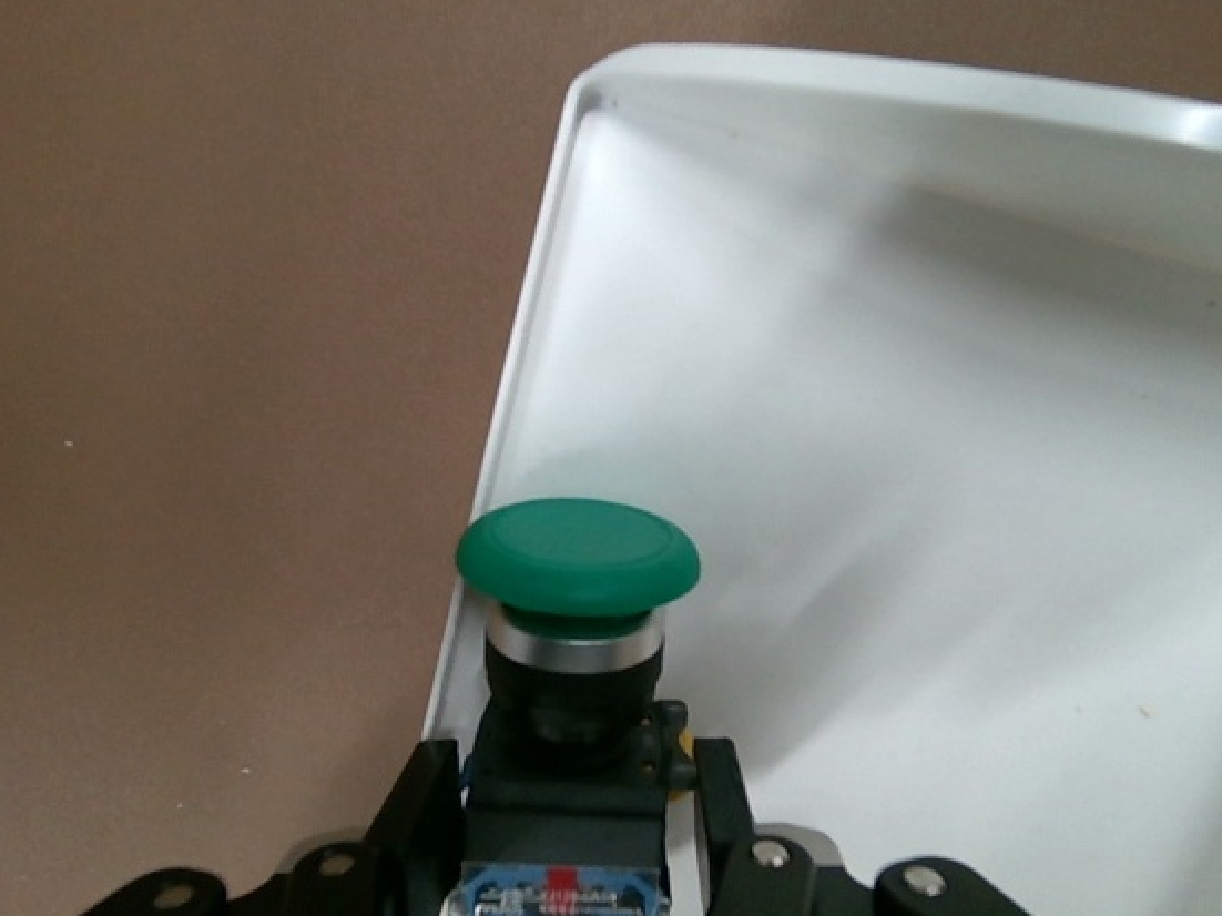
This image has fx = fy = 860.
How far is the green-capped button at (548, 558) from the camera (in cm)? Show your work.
Real span: about 3.8 cm
Endpoints: (457, 558), (697, 558)
Apparent span = 697 - 457 = 240 px
Distance from the camera = focal length * real span / apparent span = 860 * 3.8 / 240 = 13.6 cm
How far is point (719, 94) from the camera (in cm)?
12.0
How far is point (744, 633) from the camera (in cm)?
17.2
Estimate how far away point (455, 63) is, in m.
0.215
